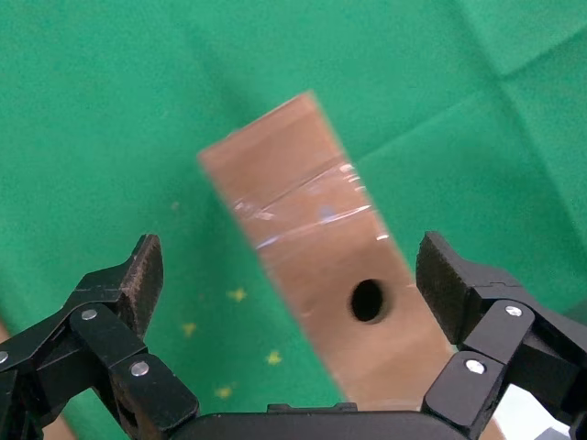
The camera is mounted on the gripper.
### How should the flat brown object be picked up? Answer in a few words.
Gently, by its long sides

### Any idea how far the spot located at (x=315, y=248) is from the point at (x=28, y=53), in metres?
0.216 meters

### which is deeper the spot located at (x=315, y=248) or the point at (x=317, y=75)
the point at (x=317, y=75)

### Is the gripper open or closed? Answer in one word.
Open

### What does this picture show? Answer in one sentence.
A black two-fingered gripper is over a flat brown object with a dark round hole and shiny clear strips across it, lying on a green cloth with a few small yellow marks.

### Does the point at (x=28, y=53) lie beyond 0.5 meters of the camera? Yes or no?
no

